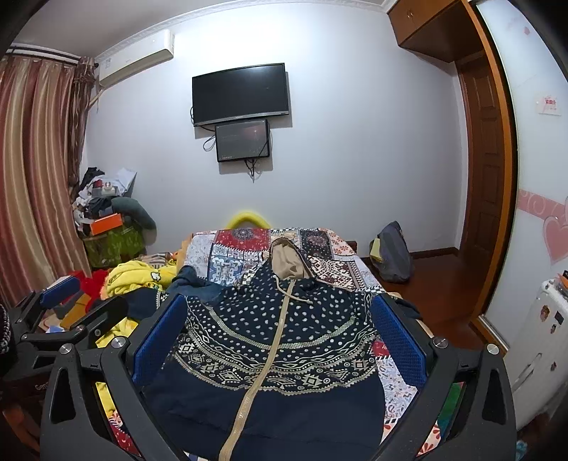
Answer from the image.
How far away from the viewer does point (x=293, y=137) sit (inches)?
Maybe 58.4 in.

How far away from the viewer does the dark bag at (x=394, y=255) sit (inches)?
Maybe 58.4 in.

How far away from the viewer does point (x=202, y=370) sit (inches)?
Maybe 13.5 in.

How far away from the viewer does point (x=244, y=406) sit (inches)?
Maybe 9.4 in.

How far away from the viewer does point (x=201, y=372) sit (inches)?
Maybe 13.2 in.

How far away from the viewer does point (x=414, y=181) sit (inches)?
Maybe 61.2 in.

